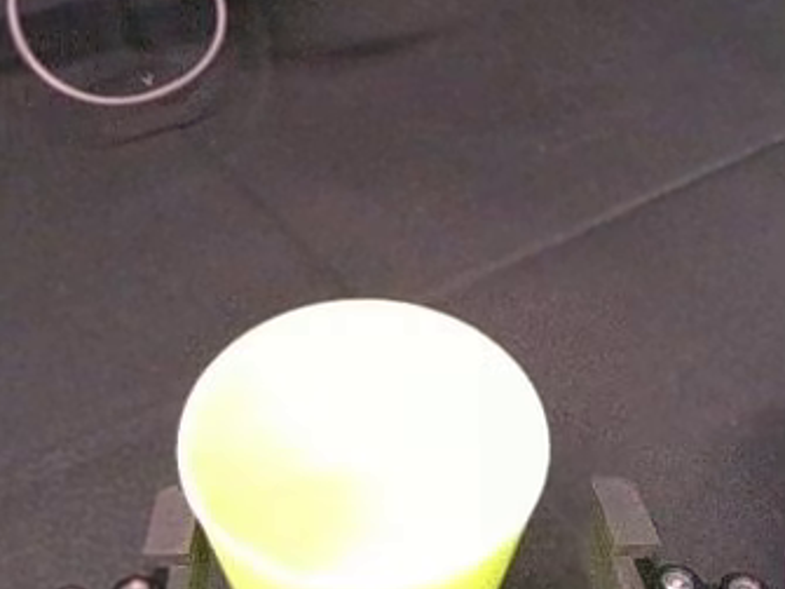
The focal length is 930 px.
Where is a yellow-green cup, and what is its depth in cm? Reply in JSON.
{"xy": [362, 444], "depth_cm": 18.2}
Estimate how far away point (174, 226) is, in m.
0.337
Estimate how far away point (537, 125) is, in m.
0.372
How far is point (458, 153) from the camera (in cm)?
36.0
